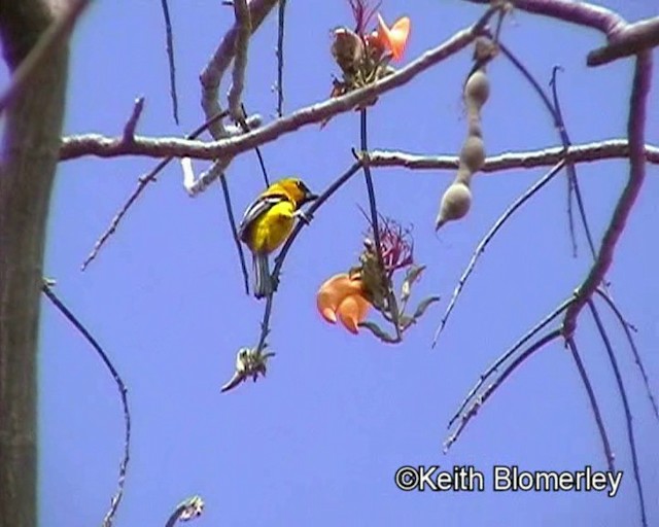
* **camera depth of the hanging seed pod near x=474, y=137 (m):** 2.22
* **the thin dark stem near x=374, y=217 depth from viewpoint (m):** 2.89
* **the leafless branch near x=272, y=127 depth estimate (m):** 2.39
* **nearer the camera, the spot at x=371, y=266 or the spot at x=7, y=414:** spot at x=7, y=414
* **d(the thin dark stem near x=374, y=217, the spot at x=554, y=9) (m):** 0.69
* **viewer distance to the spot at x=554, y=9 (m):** 2.29
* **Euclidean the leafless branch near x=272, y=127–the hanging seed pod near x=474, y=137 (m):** 0.31
